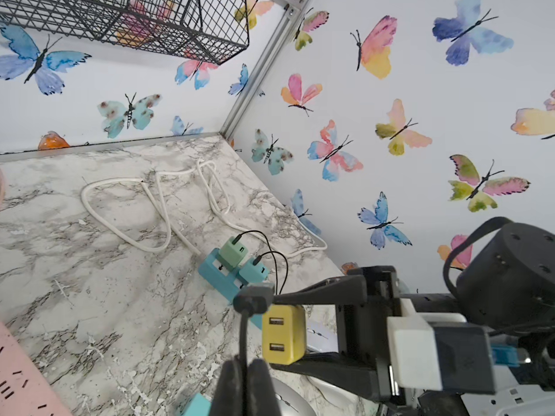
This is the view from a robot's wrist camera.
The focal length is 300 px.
For a two-finger grasp, how wide is the yellow charger block @ (284, 320)? No need to be exact.
=> ~3 centimetres.
Do you think the yellow charger block @ (284, 320) or the blue power strip @ (225, 279) is closer to the camera?
=> The yellow charger block.
